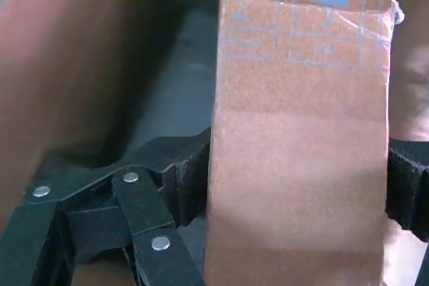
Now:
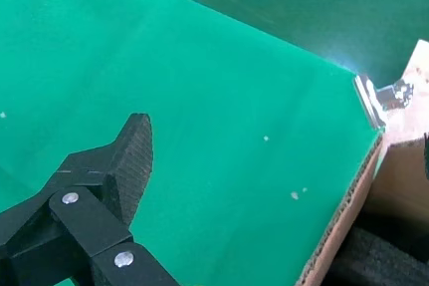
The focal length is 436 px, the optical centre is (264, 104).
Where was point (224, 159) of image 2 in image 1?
out of view
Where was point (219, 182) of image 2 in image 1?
out of view
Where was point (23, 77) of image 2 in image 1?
out of view
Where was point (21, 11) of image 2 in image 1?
out of view
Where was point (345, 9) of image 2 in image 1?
out of view
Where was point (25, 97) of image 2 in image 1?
out of view
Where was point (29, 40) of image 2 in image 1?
out of view
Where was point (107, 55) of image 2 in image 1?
out of view
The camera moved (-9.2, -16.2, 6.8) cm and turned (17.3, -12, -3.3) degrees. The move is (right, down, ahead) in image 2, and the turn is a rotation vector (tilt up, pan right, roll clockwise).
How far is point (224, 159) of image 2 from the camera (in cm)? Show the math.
Match in image 1: out of view, so can't triangulate
Depth by eye ≈ 54.0 cm
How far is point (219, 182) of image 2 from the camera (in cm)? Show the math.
Match in image 1: out of view, so can't triangulate
Depth by eye ≈ 53.3 cm
